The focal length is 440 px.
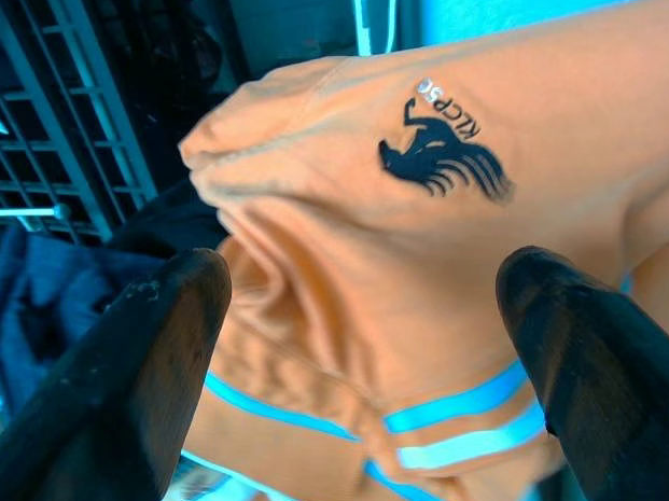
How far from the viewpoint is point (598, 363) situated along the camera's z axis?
0.219 ft

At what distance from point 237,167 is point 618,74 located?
0.502 feet

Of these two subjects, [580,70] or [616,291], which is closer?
[616,291]

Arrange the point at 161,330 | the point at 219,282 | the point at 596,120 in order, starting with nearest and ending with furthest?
1. the point at 161,330
2. the point at 219,282
3. the point at 596,120

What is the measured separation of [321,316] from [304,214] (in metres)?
0.040

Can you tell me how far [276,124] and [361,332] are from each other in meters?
0.116

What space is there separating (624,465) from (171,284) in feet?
0.249

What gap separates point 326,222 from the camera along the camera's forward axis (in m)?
0.172

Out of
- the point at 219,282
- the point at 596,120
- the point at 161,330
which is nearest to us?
the point at 161,330

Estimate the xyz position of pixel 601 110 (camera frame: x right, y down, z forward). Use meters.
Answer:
(0.095, -0.050, 0.153)

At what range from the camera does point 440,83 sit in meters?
0.173

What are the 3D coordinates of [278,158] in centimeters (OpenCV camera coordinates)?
(-2.4, -3.9, 19.0)

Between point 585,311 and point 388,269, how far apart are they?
0.097 metres

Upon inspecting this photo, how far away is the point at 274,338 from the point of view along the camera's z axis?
17.4 cm

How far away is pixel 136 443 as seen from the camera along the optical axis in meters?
0.063

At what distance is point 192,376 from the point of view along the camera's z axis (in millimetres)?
85

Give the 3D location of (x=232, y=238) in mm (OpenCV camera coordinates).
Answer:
(-43, -5, 187)

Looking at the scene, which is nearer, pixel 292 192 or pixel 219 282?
pixel 219 282

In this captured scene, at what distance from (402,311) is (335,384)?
0.136ft

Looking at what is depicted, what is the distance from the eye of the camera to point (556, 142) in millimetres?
158

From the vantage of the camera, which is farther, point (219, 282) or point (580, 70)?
point (580, 70)

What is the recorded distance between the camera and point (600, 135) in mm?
154

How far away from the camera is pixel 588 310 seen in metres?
0.071
